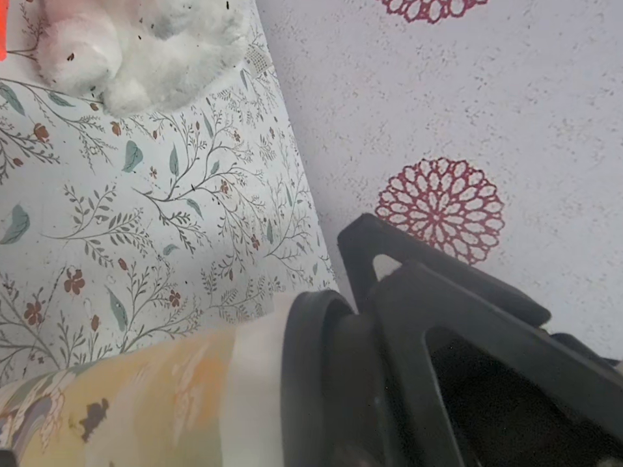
How much more remote from the camera is the point at x=554, y=106 than the point at x=308, y=368? 58.1 centimeters
Which one is farther, camera-wise: the point at x=513, y=337 or the point at x=448, y=52? The point at x=448, y=52
What's the distance from my viewpoint to the point at x=1, y=255? 20.8 centimeters
Along the viewing direction, how far away is the point at x=370, y=32? 74.4 centimeters
how far away is the point at x=609, y=239 from the camera in this shot 70.5 centimeters
How far is the point at x=448, y=52 located from the point at x=513, y=337? 67.5 centimeters
